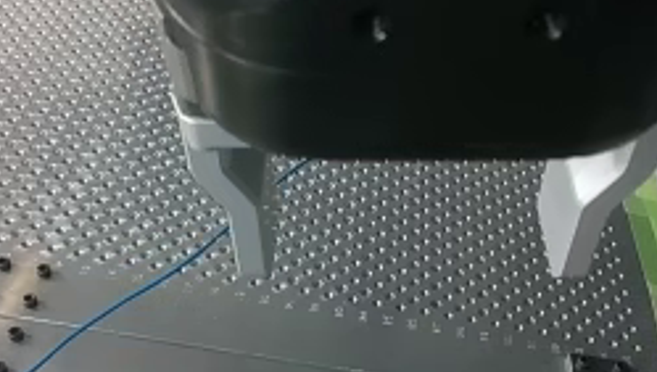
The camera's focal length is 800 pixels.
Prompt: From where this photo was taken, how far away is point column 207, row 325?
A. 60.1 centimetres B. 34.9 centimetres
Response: A

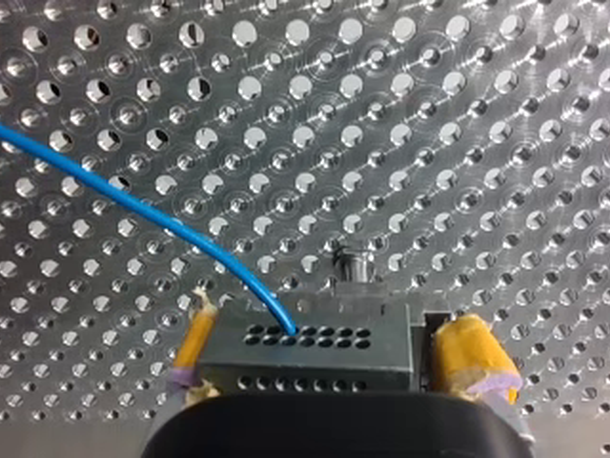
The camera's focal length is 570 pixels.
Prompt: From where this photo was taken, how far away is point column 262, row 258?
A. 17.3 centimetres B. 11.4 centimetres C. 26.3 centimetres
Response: C

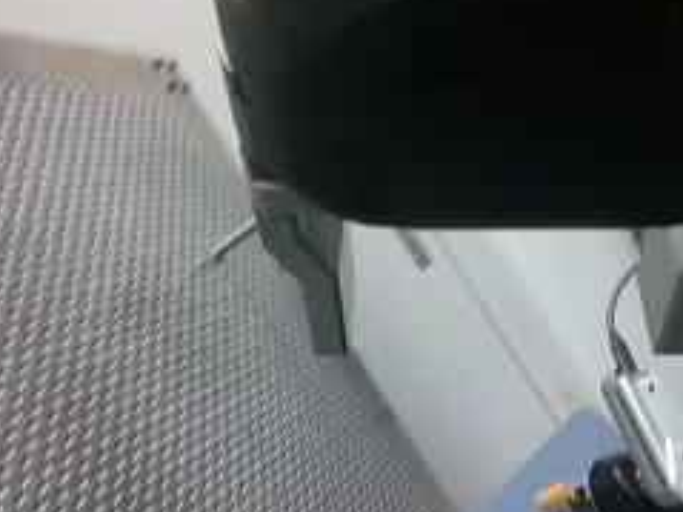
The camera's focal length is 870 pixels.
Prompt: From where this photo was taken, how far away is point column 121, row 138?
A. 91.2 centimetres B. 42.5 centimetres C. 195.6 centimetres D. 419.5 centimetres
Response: A

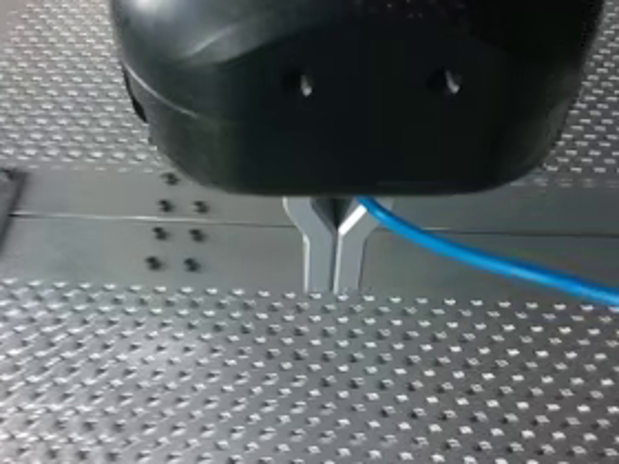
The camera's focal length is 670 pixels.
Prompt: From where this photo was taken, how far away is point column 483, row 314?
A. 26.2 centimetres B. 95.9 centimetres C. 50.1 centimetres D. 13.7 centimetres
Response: C

